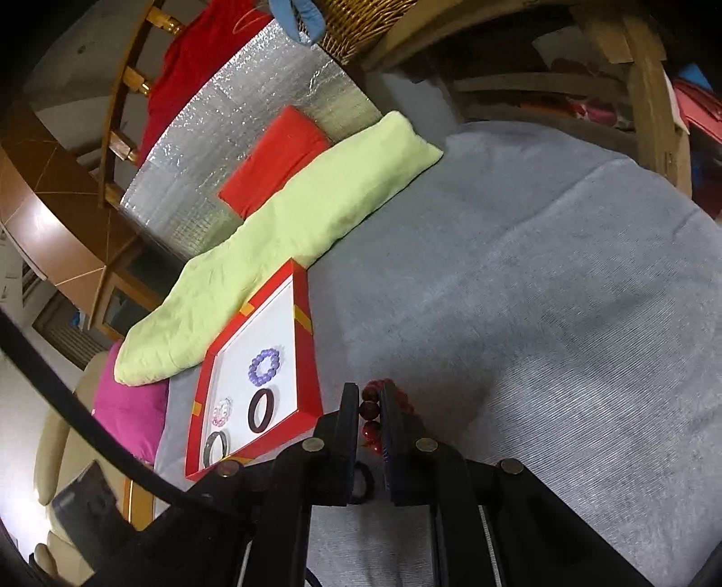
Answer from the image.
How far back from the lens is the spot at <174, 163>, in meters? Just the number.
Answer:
0.709
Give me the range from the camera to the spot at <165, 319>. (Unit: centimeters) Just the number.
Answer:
55.7
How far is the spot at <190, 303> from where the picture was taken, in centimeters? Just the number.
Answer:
51.3
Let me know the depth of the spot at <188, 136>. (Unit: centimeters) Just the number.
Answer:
66.1
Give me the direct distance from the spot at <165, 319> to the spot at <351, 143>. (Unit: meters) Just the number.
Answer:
0.580
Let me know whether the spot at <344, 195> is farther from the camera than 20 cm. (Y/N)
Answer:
Y
